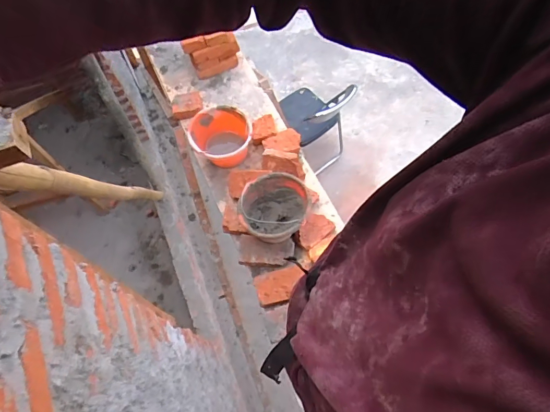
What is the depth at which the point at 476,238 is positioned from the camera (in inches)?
7.68

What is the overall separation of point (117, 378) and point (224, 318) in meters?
1.849

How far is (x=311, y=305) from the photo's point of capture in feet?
1.279

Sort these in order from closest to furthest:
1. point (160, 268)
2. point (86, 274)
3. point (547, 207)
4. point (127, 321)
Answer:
point (547, 207), point (86, 274), point (127, 321), point (160, 268)

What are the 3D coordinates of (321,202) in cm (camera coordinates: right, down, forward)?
(17.8, -1.3, 154.3)

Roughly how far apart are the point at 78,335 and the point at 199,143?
1.165m

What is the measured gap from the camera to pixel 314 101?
265.7 cm

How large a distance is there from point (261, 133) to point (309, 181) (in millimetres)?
270

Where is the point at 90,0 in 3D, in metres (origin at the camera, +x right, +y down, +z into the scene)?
(-0.091, -0.101, 0.198)

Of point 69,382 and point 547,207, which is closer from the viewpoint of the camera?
point 547,207

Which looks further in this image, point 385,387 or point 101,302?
point 101,302

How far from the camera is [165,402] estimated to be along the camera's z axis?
0.884 meters

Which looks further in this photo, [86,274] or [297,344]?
[86,274]

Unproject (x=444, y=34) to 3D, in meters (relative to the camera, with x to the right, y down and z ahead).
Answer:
(0.100, -0.102, 0.236)

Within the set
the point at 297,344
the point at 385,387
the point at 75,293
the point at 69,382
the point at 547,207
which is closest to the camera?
the point at 547,207

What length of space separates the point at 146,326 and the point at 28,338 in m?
0.535

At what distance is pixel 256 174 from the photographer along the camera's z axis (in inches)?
59.68

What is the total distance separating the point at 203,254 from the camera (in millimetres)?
2731

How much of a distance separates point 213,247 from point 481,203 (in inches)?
63.01

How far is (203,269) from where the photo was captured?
2.624 m

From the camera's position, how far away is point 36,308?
53.9 centimetres

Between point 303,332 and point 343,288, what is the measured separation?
0.198ft

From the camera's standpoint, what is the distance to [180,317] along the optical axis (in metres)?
2.707
